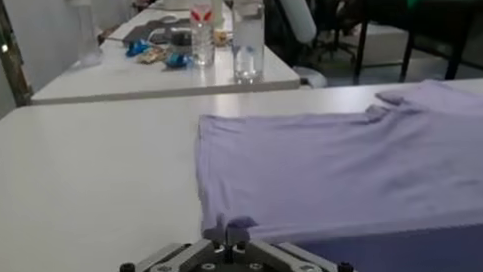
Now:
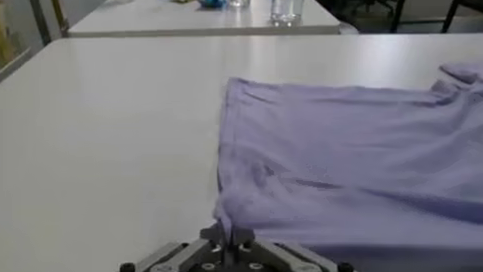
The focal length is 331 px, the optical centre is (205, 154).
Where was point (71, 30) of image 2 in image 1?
[34, 97]
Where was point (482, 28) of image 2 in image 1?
[435, 69]
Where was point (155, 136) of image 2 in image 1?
[110, 212]
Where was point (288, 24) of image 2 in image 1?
[250, 81]
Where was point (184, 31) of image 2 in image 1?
[149, 92]
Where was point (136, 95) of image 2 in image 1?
[94, 165]
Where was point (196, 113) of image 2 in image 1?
[156, 182]
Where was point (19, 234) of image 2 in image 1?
out of view
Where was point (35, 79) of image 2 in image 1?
out of view
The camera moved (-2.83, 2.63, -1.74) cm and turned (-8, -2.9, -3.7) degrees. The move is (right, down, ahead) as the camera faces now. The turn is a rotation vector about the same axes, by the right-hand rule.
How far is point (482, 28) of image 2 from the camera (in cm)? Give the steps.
Same point in image 1: (435, 69)
Lens distortion: small
With the camera's turn undone = (435, 69) rotated by (8, 2.9, 3.7) degrees = (479, 30)
Disparity in x = 479 - 482 = -3 px, too small to triangulate
Depth ~ 291.5 cm
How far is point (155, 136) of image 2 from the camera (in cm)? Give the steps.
Same point in image 1: (110, 212)
Lens distortion: small
With the camera's turn undone = (110, 212) rotated by (8, 2.9, 3.7) degrees = (127, 159)
Disparity in x = 127 - 155 = -28 px
Pixels from centre = 127 - 205 = -78 px
Depth = (focal length * move right - pixels from centre * move ahead) / disparity = (331 * (-2.83) - (-78) * (-1.74)) / (-28) = (-936.73 - 135.72) / (-28) = -1072.45 / (-28) = 38.3 cm
